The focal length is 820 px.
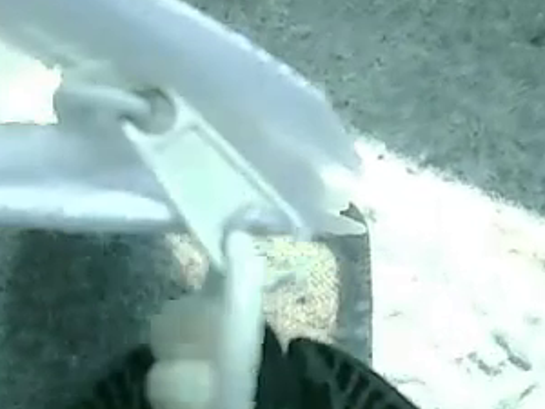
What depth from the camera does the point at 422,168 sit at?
290 mm

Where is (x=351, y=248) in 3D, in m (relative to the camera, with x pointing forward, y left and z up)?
(0.277, -0.027, -0.015)

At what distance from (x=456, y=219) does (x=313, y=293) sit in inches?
2.22

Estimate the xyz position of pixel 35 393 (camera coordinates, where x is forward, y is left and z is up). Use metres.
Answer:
(0.259, 0.074, -0.059)

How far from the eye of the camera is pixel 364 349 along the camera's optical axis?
0.849 ft

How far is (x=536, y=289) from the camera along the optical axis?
26.5 cm

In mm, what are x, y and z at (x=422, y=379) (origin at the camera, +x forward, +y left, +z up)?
(253, -46, -54)

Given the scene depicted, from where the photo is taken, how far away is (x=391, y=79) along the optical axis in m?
0.311

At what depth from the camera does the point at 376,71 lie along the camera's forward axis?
0.312 meters

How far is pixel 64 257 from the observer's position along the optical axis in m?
0.281

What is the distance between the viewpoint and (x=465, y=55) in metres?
0.314

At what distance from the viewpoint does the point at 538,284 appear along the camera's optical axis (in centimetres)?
26.6

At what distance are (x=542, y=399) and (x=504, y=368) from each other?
14 millimetres

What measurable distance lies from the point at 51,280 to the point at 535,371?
159 mm

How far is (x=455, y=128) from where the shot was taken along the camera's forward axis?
29.8 cm

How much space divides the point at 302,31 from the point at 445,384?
150mm
